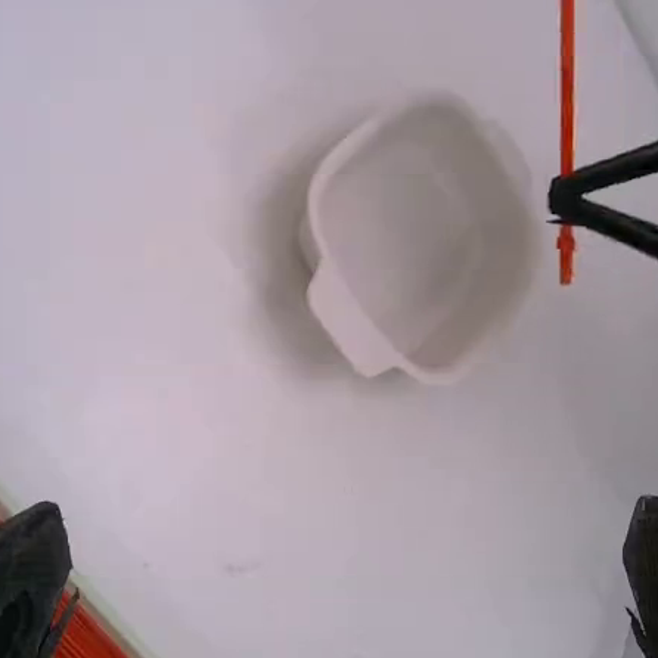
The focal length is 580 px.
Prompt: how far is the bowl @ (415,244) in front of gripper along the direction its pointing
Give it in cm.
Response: 29.6 cm

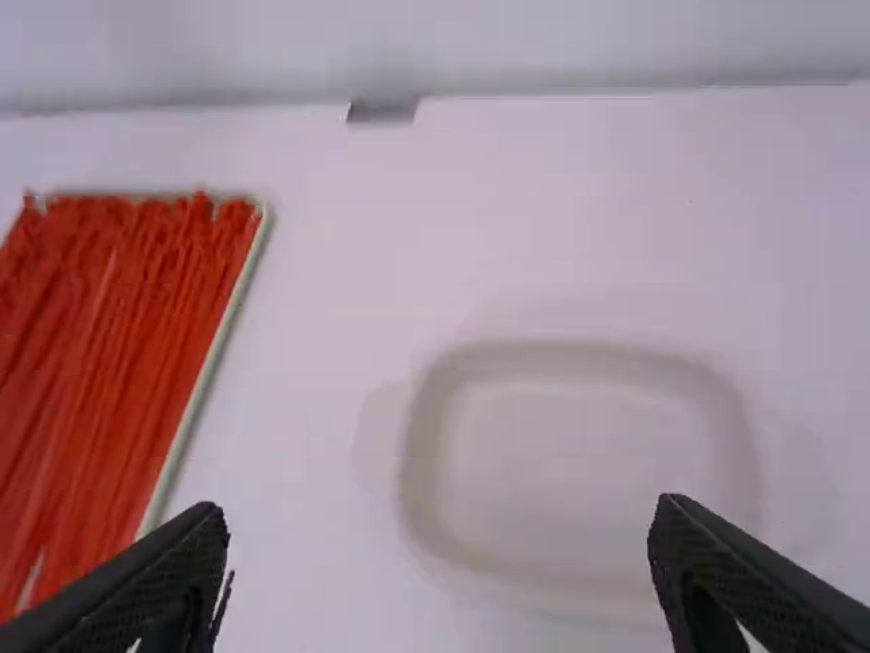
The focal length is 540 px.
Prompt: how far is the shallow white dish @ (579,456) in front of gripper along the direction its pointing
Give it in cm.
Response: 17.9 cm

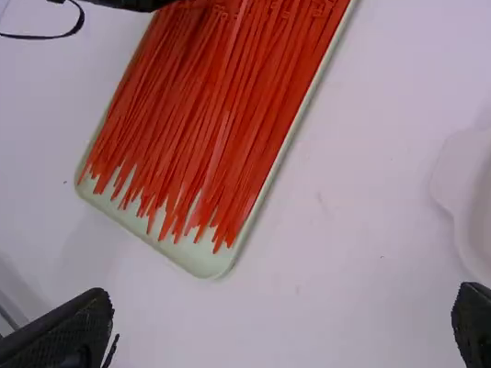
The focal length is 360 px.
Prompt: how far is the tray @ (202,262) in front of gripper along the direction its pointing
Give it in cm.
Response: 21.6 cm

